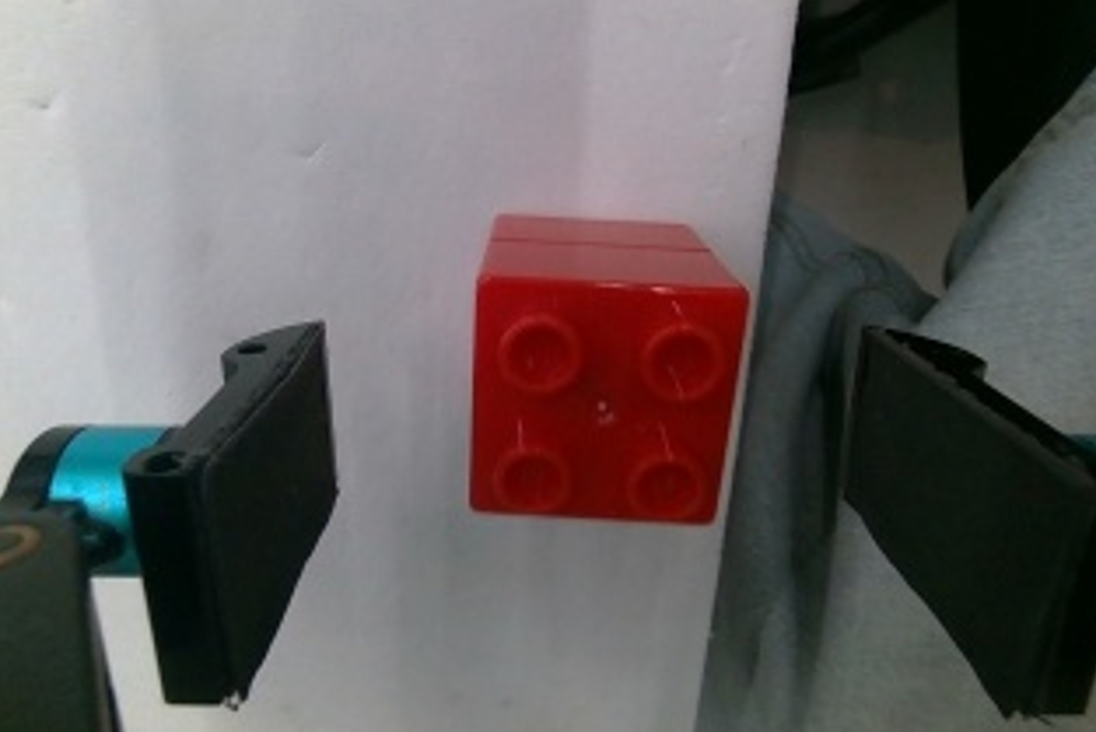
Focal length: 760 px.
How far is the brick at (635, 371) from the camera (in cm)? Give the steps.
Actual span ≈ 3.1 cm
Opposite edges: (472, 361), (738, 378)
Span in pixels = √((738 - 472)² + (378 - 361)²) = 267 px
Depth = focal length × actual span / span in pixels = 760 × 3.1 / 267 = 8.8 cm
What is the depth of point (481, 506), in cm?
9.6
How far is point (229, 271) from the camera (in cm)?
12.9
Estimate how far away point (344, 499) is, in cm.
14.2
